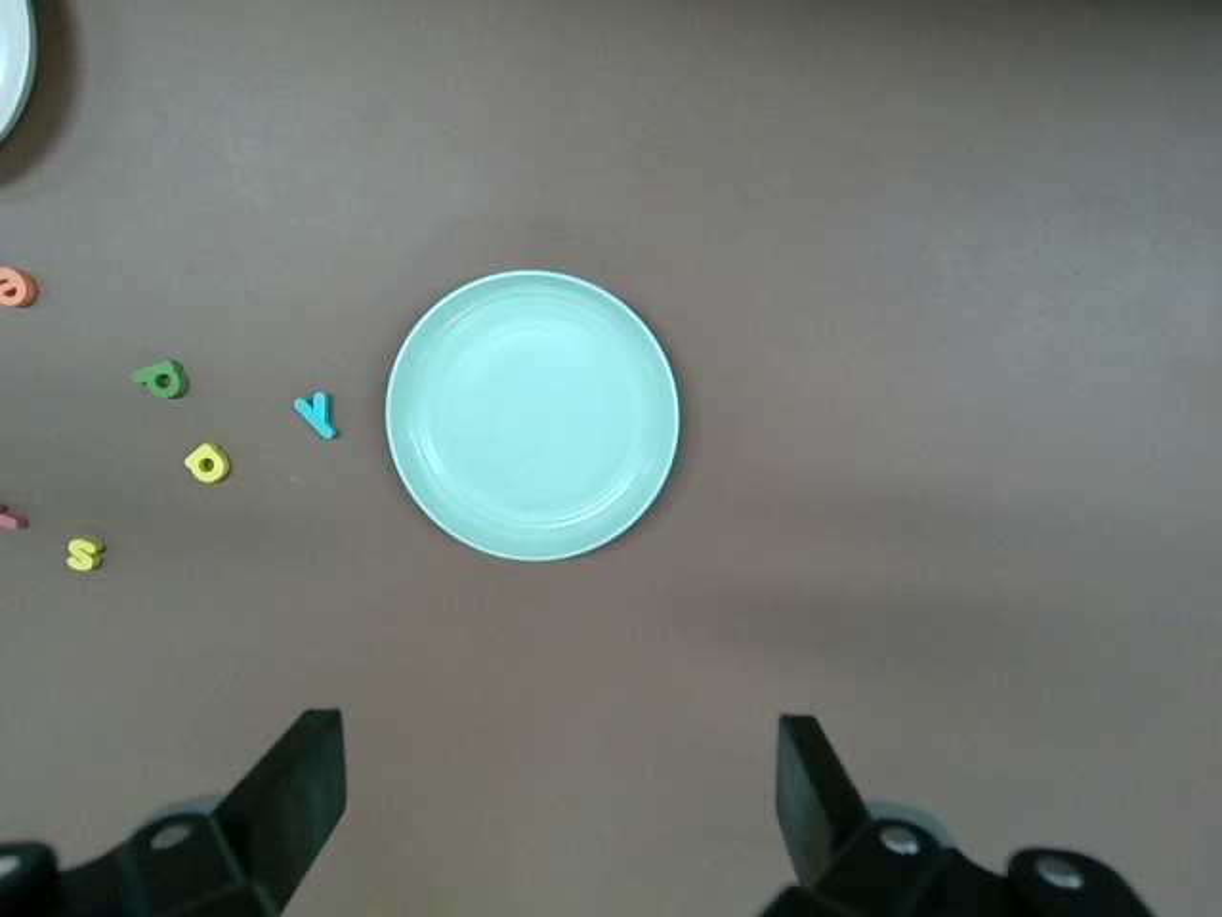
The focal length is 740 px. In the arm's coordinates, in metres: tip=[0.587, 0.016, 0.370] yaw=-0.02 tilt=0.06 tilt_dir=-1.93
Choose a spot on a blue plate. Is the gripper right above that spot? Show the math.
Blue plate: pixel (531, 400)
Spot straight below the gripper: (605, 459)
Error right in the picture ≈ -0.051 m
Error up in the picture ≈ 0.042 m
Picture right, in the arm's axes = (cos(yaw), sin(yaw)) = (cos(-0.02), sin(-0.02)) = (1.000, -0.020)
Picture up, in the arm's axes = (-sin(yaw), cos(yaw)) = (0.020, 1.000)
Move = error right × picture right + error up × picture up = -0.051 × (1.000, -0.020) + 0.042 × (0.020, 1.000) = (-0.050, 0.043) m
New position = tip + move = (0.587, 0.016) + (-0.050, 0.043) = (0.537, 0.059) m
Length of the move = √((-0.050)² + 0.043²) = 0.066 m
Lined up (within 0.02 m)? 0.066 ≥ 0.02, so no
